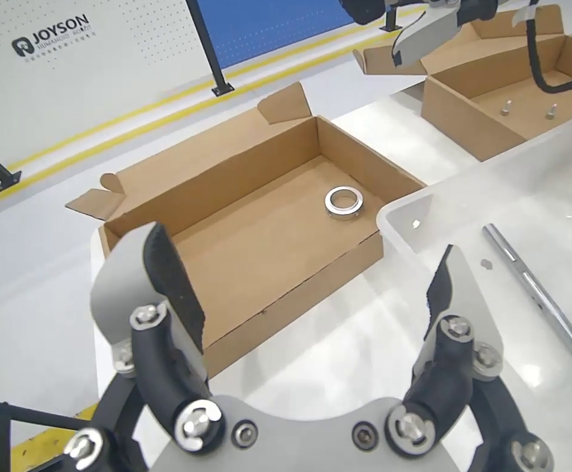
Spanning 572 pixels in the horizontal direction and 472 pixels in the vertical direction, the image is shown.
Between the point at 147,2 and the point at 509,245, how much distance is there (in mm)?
1817

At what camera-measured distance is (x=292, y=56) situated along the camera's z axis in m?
1.834

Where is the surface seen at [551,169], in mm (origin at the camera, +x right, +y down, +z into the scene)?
(336, -84, 346)

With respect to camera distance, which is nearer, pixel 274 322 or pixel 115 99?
pixel 274 322

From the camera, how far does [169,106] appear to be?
1.682 meters

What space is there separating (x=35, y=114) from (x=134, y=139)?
1.548 ft

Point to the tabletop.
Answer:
(303,355)

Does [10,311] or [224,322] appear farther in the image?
[10,311]

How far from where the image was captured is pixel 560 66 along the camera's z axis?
1.590 feet

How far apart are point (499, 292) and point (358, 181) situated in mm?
214

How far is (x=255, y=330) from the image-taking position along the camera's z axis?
10.79 inches

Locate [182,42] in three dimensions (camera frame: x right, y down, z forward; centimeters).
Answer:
(-56.7, -105.6, 153.4)

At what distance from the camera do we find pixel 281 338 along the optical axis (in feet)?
0.982

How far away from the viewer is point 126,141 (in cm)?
156.2

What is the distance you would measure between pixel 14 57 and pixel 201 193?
1595 mm

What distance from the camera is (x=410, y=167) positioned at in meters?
0.413

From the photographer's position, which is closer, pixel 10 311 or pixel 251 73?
pixel 10 311

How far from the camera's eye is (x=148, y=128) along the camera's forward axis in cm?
157.9
